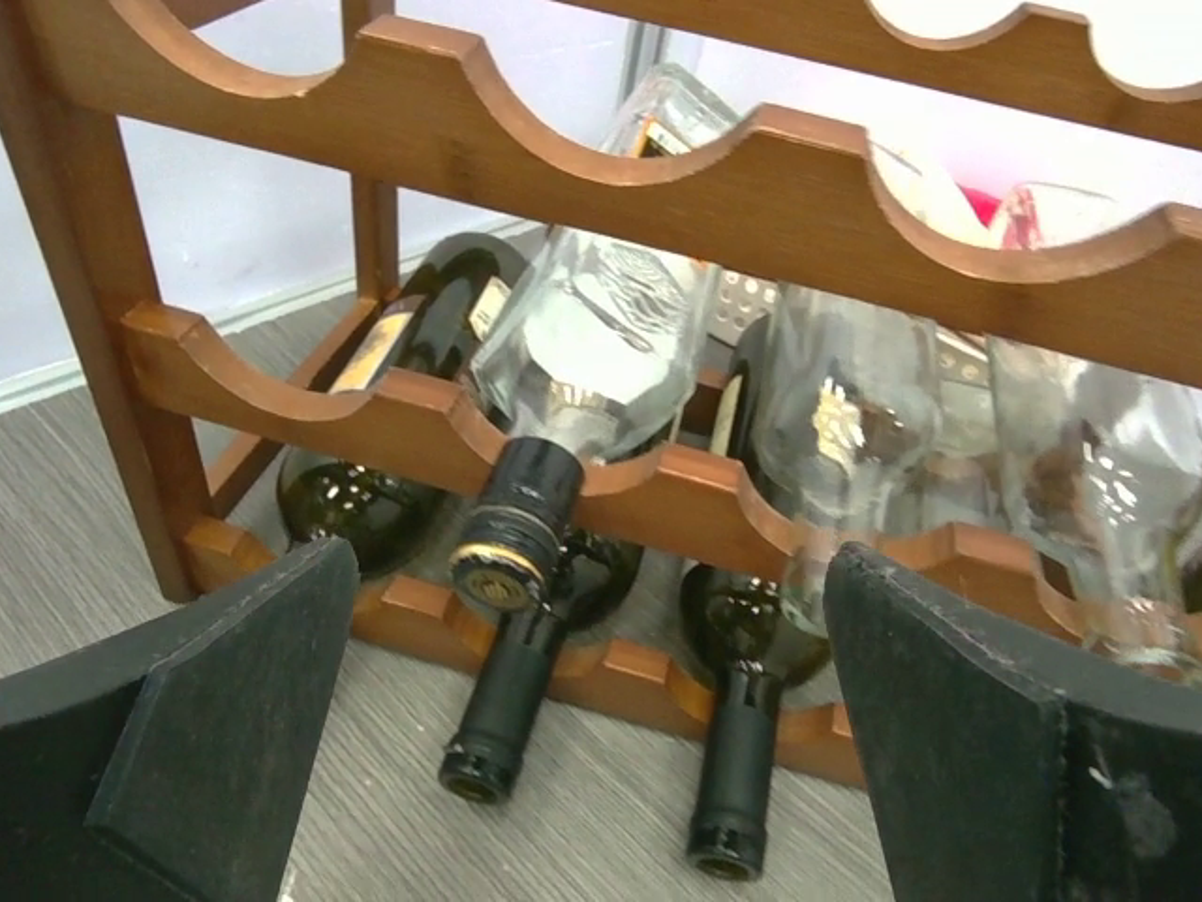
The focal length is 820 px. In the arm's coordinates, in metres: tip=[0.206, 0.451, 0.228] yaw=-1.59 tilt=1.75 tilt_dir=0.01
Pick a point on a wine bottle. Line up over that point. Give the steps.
Wine bottle: at (832, 399)
Where the gripper would land: below the picture
Offset right in the picture ~ 0.089 m
Offset up in the picture ~ 0.122 m
Picture right, in the arm's axes = (cos(yaw), sin(yaw)) = (cos(-1.59), sin(-1.59)) = (-0.019, -1.000)
Picture up, in the arm's axes = (-sin(yaw), cos(yaw)) = (1.000, -0.019)
Move = offset right * picture right + offset up * picture up = 0.089 * (-0.019, -1.000) + 0.122 * (1.000, -0.019) = (0.120, -0.091) m
New position = tip + move = (0.206, 0.451) + (0.120, -0.091) = (0.326, 0.360) m
Length of the move = sqrt(0.120**2 + (-0.091)**2) = 0.151 m
Lined up to begin with (within 0.02 m)? 0.151 >= 0.02, so no
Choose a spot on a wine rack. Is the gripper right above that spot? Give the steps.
Wine rack: at (1163, 299)
Where the gripper would land: below the picture
Offset right in the picture ~ 0.129 m
Offset up in the picture ~ 0.062 m
Picture right, in the arm's axes = (cos(yaw), sin(yaw)) = (cos(-1.59), sin(-1.59)) = (-0.019, -1.000)
Picture up, in the arm's axes = (-sin(yaw), cos(yaw)) = (1.000, -0.019)
Move = offset right * picture right + offset up * picture up = 0.129 * (-0.019, -1.000) + 0.062 * (1.000, -0.019) = (0.060, -0.130) m
New position = tip + move = (0.206, 0.451) + (0.060, -0.130) = (0.266, 0.321) m
Length of the move = sqrt(0.060**2 + (-0.130)**2) = 0.143 m
Lined up (within 0.02 m)? 0.143 >= 0.02, so no
